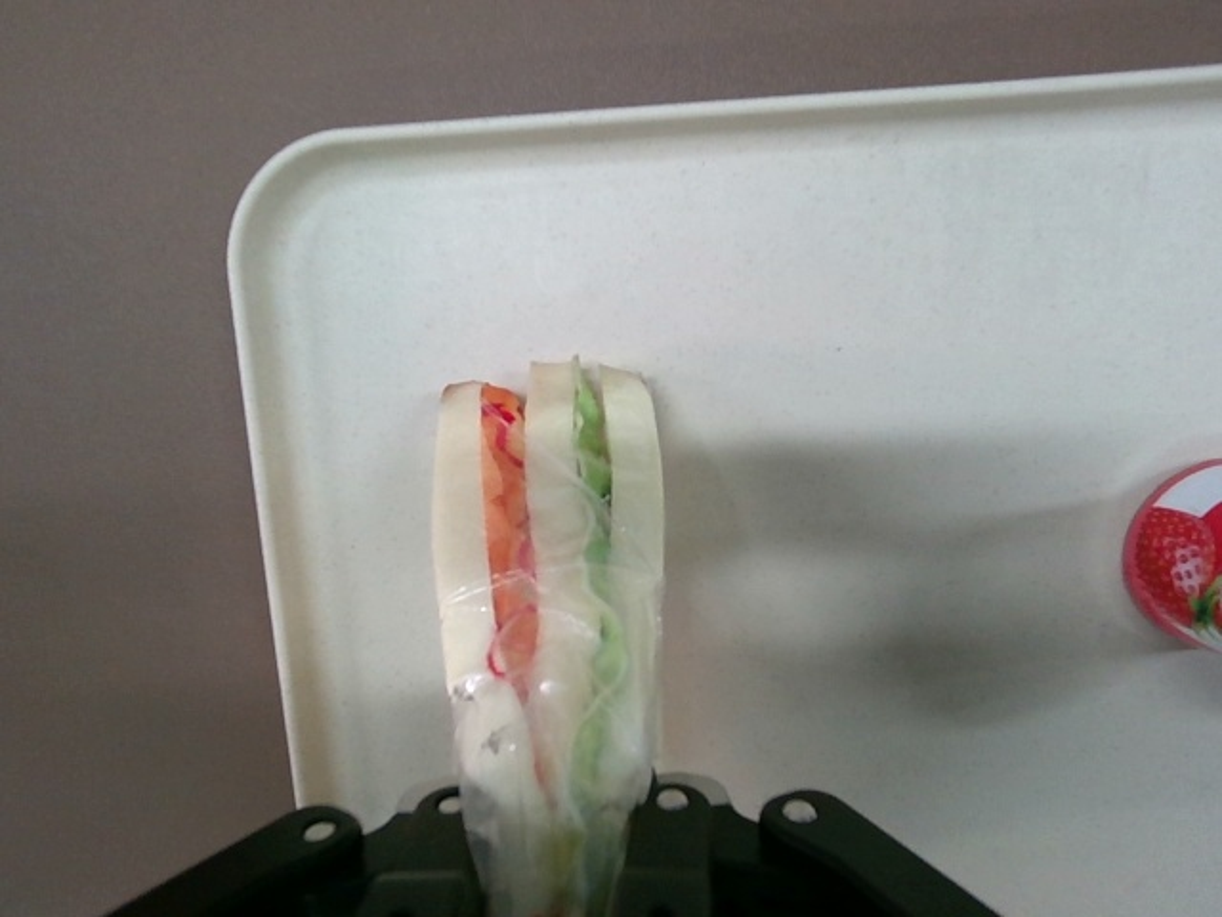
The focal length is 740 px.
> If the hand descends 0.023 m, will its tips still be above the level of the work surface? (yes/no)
Yes.
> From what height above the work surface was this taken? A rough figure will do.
It's 0.20 m up.
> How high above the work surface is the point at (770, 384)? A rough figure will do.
It's 0.00 m up.
